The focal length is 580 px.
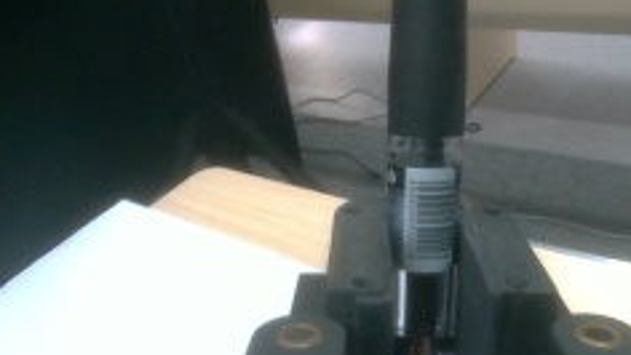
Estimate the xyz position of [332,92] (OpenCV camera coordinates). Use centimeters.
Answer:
(7.1, -32.2, 222.0)

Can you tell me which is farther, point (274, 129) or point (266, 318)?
point (274, 129)

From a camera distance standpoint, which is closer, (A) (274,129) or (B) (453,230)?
(B) (453,230)

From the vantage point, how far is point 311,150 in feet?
6.230

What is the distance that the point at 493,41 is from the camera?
196.5 centimetres

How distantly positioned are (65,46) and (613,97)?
1576 mm

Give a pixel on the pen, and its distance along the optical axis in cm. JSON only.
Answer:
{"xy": [429, 84], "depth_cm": 9.2}

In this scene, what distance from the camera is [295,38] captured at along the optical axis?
2.784 meters

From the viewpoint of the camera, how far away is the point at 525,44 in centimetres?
225.6

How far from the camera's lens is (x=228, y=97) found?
139.4 cm

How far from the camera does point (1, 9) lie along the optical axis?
3.112 feet

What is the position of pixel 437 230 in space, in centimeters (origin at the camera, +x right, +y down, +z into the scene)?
(2.0, 0.9, 9.4)

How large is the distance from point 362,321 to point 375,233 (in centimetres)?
2.2

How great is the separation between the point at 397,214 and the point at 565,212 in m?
1.460

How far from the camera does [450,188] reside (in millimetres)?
94

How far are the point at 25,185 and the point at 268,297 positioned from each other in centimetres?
76.4

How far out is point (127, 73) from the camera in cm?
117.8

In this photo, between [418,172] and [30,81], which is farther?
[30,81]
